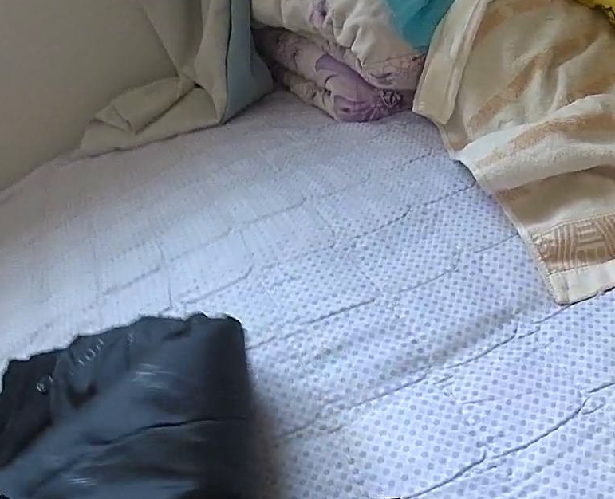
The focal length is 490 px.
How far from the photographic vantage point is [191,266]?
17.09 inches

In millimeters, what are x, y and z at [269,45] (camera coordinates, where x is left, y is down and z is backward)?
(40, -307, -692)

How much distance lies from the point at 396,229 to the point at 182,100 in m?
0.488

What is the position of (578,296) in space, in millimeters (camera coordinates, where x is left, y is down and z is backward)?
(-197, 20, -315)

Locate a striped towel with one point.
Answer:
[593,162]

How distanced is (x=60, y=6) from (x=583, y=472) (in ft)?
2.928

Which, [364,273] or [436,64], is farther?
[436,64]

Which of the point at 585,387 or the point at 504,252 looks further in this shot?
the point at 504,252

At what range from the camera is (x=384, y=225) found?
41.5 centimetres

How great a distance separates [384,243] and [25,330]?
365 mm

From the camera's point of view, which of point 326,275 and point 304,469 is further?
point 326,275

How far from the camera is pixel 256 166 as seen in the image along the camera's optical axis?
0.553 meters

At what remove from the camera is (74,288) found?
0.472m

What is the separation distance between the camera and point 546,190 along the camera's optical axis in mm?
360

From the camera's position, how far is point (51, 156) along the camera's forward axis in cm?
80.6

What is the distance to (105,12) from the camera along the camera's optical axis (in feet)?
2.377

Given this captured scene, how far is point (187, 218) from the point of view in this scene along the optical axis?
50.4cm

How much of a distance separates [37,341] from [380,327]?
328mm
